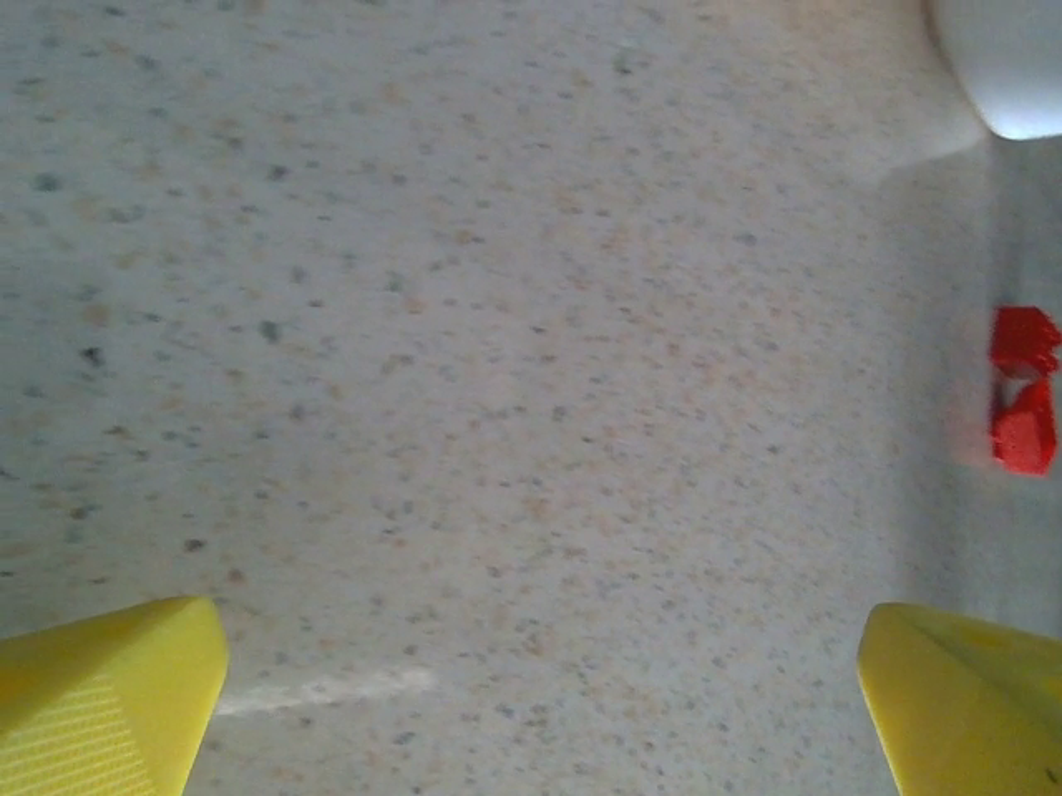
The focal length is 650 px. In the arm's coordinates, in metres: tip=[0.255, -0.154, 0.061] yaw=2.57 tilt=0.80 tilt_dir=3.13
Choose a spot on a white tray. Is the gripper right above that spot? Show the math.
White tray: pixel (1004, 67)
Spot straight below the gripper: (372, 546)
Offset right in the image ≈ 0.287 m
Offset up in the image ≈ 0.164 m
Image right, in the arm's axes = (cos(yaw), sin(yaw)) = (cos(2.57), sin(2.57)) = (-0.841, 0.541)
Image up, in the arm's axes = (-sin(yaw), cos(yaw)) = (-0.541, -0.841)
Move = offset right * image right + offset up * image up = 0.287 * (-0.841, 0.541) + 0.164 * (-0.541, -0.841) = (-0.330, 0.017) m
Goal = tip + move = (0.255, -0.154) + (-0.330, 0.017) = (-0.075, -0.137) m
Distance to move = sqrt((-0.330)^2 + 0.017^2) = 0.330 m
Lined up (within 0.02 m)? 0.330 >= 0.02, so no
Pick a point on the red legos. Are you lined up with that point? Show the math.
Red legos: pixel (1024, 408)
Spot straight below the gripper: (372, 546)
Offset right in the image ≈ 0.391 m
Offset up in the image ≈ 0.006 m
Image right, in the arm's axes = (cos(yaw), sin(yaw)) = (cos(2.57), sin(2.57)) = (-0.841, 0.541)
Image up, in the arm's axes = (-sin(yaw), cos(yaw)) = (-0.541, -0.841)
Move = offset right * image right + offset up * image up = 0.391 * (-0.841, 0.541) + 0.006 * (-0.541, -0.841) = (-0.332, 0.206) m
Goal = tip + move = (0.255, -0.154) + (-0.332, 0.206) = (-0.077, 0.052) m
Distance to move = sqrt((-0.332)^2 + 0.206^2) = 0.391 m
Lined up (within 0.02 m)? 0.391 >= 0.02, so no
